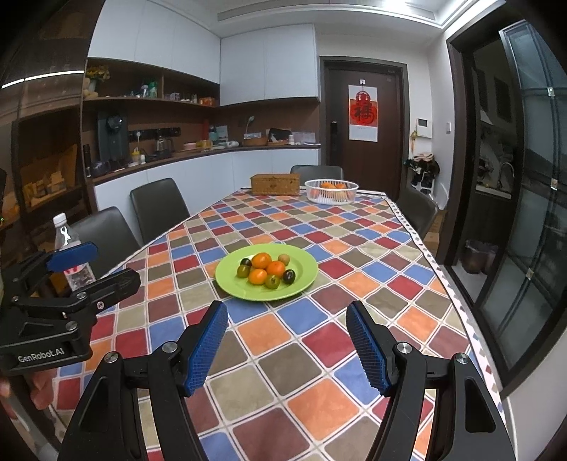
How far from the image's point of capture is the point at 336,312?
0.36 meters

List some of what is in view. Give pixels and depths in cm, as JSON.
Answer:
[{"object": "white basket", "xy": [331, 191], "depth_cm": 91.0}, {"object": "green plate", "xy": [301, 279], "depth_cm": 42.9}]

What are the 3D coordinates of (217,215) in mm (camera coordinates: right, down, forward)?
(-286, -119, 857)

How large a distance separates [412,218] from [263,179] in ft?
2.44

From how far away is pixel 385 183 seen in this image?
231.9 cm

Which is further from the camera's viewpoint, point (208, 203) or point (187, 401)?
point (208, 203)

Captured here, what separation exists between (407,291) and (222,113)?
2.59 m

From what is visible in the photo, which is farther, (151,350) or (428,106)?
(428,106)

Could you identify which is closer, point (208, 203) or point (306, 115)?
point (208, 203)

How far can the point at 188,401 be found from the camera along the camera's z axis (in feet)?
0.67

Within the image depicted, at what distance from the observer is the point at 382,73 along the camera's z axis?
5.710 ft

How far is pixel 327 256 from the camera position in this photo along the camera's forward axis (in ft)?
1.77

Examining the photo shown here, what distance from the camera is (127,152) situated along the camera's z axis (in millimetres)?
1169

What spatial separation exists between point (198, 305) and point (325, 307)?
23.6 cm

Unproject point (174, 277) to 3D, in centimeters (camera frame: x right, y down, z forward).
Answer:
(-26.3, 7.7, 46.1)

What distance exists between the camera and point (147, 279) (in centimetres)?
45.0

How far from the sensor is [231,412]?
19.9 centimetres

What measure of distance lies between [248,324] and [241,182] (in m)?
2.05
